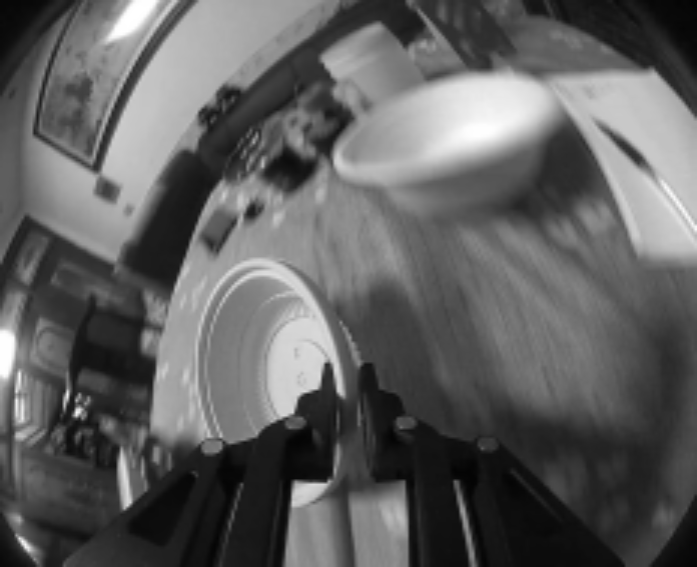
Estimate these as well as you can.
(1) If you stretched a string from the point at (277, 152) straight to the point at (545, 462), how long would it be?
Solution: 368 mm
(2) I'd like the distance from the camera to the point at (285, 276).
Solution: 130 mm
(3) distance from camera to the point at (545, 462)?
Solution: 84 mm
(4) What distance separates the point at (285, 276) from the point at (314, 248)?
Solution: 120 mm
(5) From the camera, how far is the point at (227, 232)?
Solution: 407 mm
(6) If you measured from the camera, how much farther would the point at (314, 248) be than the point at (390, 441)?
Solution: 173 mm
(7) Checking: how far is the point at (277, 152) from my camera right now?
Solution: 279 mm
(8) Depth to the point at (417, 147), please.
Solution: 187 mm
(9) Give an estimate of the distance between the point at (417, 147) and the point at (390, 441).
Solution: 208 mm
